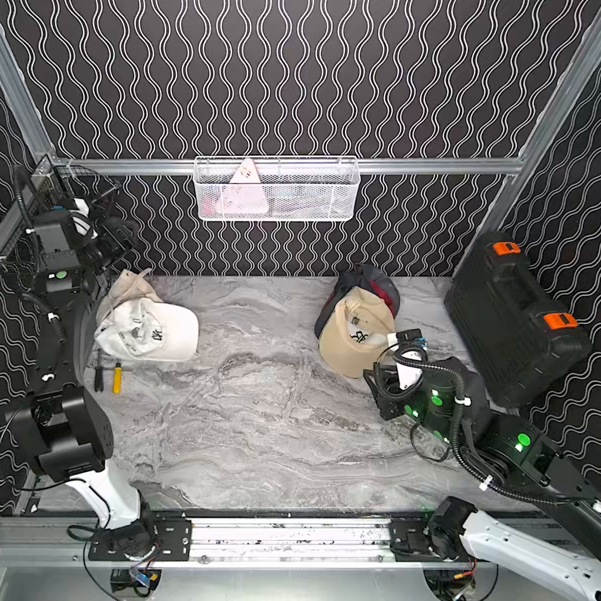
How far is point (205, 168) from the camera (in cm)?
93.3
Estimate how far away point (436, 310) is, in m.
1.162
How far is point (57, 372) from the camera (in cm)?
48.4
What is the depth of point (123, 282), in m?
1.134
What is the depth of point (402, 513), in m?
0.809
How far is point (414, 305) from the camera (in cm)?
116.5
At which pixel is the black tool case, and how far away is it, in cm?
(498, 302), 89.1 cm
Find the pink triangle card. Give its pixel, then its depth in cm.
(234, 199), 89.3 cm
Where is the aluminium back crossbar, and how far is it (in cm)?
(61, 166), 92.9 cm
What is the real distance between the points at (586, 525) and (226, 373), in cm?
74.9
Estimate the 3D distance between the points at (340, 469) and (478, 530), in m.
0.295
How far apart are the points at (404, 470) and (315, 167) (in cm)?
75.1
